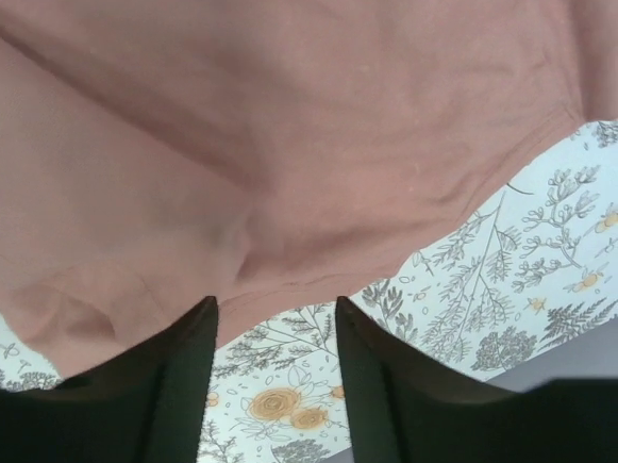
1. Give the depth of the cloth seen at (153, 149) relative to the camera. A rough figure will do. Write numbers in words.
one hundred eighty-seven millimetres
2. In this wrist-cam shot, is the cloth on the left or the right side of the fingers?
left
